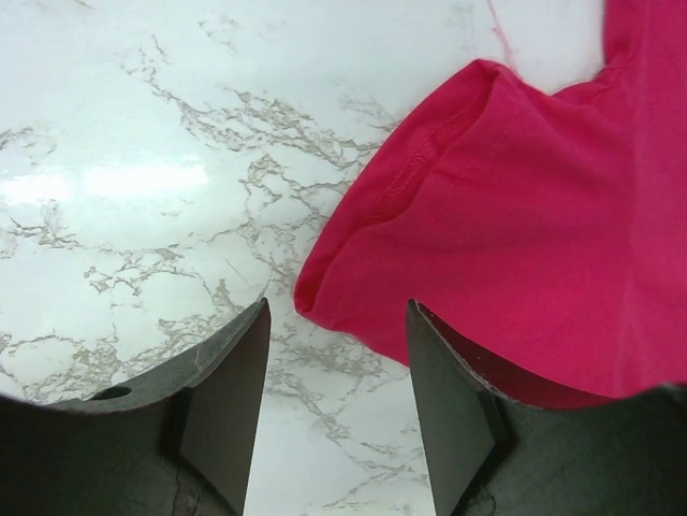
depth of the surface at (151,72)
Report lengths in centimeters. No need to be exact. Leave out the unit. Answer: 16
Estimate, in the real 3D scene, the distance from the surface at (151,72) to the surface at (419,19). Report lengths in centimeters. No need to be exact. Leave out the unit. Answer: 11
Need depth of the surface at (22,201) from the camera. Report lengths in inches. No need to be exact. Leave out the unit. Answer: 7
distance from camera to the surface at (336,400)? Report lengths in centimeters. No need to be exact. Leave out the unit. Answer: 23
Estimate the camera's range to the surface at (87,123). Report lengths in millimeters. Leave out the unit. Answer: 160
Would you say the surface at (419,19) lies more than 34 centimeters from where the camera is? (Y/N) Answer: N.
